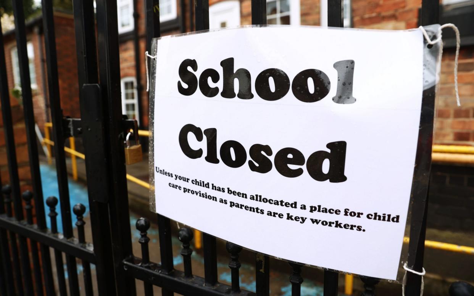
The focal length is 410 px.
Set the gripper width for the brass padlock seen at column 133, row 150: how wide is it (cm)? Return JSON.
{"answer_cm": 3.3}
Could you tell me the width of the laminated sign seen at column 294, row 140 (cm)? Return JSON.
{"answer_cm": 42.0}
The laminated sign seen at column 294, row 140 or the brass padlock seen at column 133, row 150: which one is farther away from the camera? Return JSON.
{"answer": "brass padlock"}
Could you tell me how long the brass padlock seen at column 133, row 150 is in the real world (cm)? Return JSON.
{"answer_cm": 6.3}
